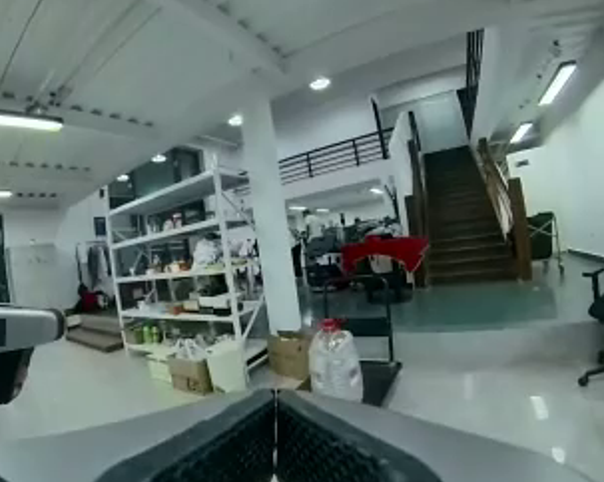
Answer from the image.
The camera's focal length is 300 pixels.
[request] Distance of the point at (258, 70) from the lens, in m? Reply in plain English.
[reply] The point at (258, 70) lies at roughly 2.732 m from the camera.
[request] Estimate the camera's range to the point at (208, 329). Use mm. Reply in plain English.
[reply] The estimated depth of the point at (208, 329) from the camera is 3319 mm.
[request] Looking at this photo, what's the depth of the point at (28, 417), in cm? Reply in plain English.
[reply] Relative to the camera, the point at (28, 417) sits at a depth of 174.4 cm.
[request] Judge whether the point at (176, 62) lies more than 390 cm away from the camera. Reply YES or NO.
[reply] NO
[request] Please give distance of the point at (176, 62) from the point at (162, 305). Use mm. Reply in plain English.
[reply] The direct distance between the point at (176, 62) and the point at (162, 305) works out to 2490 mm.
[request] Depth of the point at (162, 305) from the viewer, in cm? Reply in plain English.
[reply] In camera coordinates, the point at (162, 305) has a depth of 307.8 cm.
